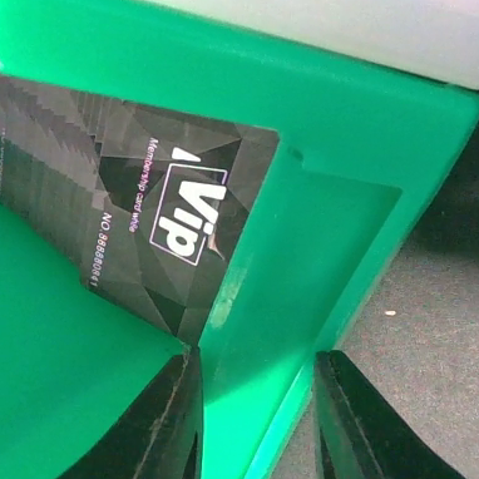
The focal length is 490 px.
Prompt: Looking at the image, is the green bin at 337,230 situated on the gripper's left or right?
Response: right

